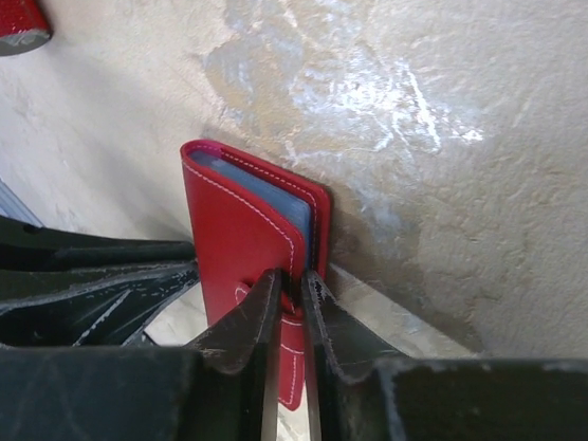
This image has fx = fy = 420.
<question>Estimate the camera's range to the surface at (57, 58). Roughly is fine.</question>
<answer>about 26 cm</answer>
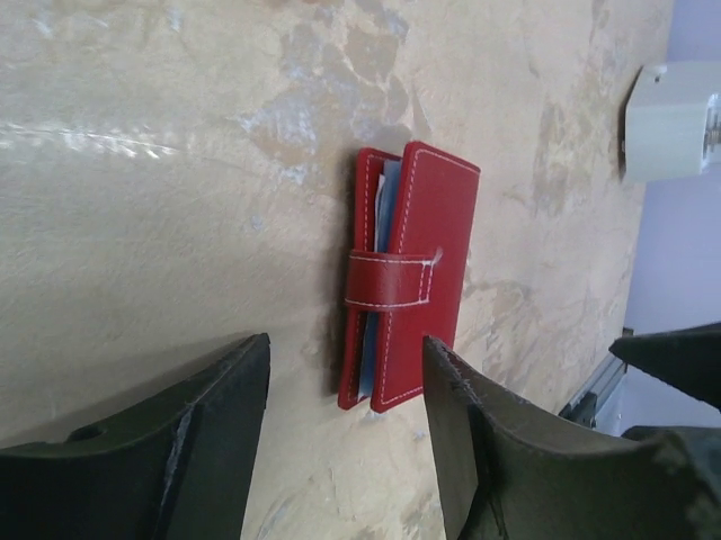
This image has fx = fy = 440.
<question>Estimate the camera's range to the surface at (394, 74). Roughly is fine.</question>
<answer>about 18 cm</answer>
